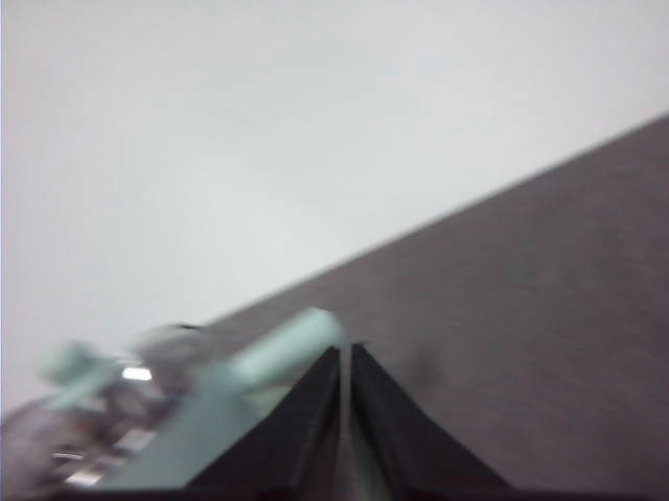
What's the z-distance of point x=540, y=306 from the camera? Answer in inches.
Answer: Point x=540, y=306 sits about 16.7 in away.
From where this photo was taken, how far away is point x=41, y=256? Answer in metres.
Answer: Close to 0.846 m.
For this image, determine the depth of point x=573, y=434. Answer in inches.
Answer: I'd say 11.6 in.
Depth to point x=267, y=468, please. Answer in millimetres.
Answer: Depth: 71 mm.
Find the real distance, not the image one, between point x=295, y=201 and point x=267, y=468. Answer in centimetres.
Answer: About 70.8 cm apart.
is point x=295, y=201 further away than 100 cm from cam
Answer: no
